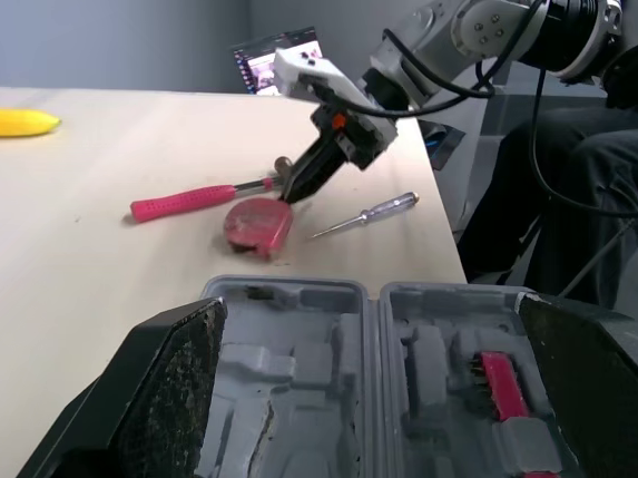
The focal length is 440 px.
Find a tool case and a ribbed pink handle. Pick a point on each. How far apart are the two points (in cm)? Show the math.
Tool case: at (424, 409), depth ≈ 24.7 cm
Ribbed pink handle: at (145, 210), depth ≈ 40.6 cm
Offset in the image plane ≈ 26.1 cm
Depth offset = 40.6 − 24.7 = 15.9 cm
Total distance = √(offset in the image plane² + depth offset²) = √(26.1² + 15.9²) = 30.6 cm
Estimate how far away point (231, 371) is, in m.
0.265
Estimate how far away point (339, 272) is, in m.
0.357
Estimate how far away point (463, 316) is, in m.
0.310
